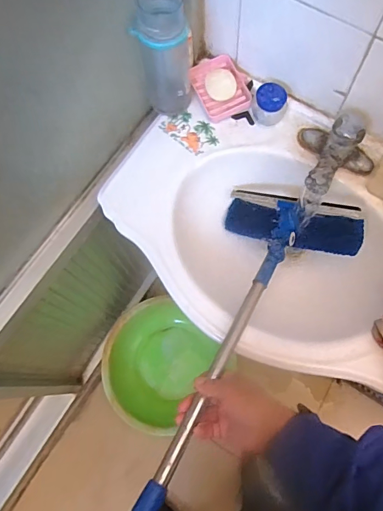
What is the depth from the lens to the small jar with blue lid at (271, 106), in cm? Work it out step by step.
Edge pixels: (269, 81), (269, 126)
Real span across the line of sight ≈ 7.3 cm
Span in pixels = 126 − 81 = 45 px
Focal length ≈ 410 px
Depth = focal length × real span ÷ span in pixels = 410 × 7.3 ÷ 45 = 66.5 cm
